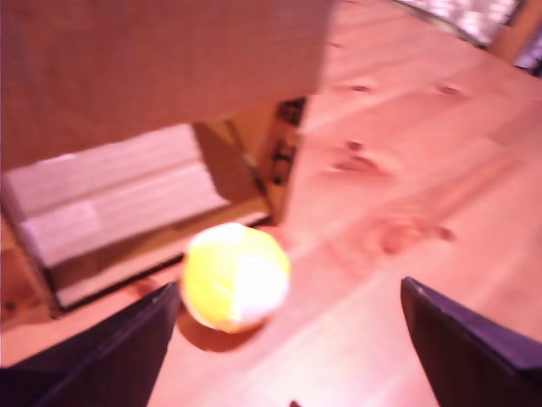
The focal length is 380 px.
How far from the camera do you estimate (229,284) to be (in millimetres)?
179

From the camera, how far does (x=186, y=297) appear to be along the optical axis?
7.36 inches

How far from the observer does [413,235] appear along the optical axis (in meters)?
0.275

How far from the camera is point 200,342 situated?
0.661ft

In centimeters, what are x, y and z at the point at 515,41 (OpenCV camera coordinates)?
(33.9, -23.1, 53.7)

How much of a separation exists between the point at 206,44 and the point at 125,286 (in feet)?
0.469

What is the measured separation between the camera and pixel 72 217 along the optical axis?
0.685ft

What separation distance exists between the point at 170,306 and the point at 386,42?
0.496 metres

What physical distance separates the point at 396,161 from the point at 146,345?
0.281 metres

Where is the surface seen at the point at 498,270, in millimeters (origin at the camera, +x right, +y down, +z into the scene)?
(154, 43, 263)

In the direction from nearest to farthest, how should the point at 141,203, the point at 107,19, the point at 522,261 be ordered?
the point at 107,19 < the point at 141,203 < the point at 522,261

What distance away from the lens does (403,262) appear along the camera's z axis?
257mm

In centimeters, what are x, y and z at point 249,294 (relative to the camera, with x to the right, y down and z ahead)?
(-1.1, 4.2, 18.1)

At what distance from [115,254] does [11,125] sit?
10.9 centimetres

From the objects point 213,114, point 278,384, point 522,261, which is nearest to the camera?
point 213,114

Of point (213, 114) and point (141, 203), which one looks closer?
point (213, 114)

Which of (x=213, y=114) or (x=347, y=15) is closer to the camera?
(x=213, y=114)

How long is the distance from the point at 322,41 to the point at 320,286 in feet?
0.456

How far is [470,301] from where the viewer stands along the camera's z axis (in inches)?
9.55

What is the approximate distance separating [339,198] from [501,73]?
35.3 centimetres

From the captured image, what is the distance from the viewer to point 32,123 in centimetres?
12.3

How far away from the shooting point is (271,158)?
9.46 inches
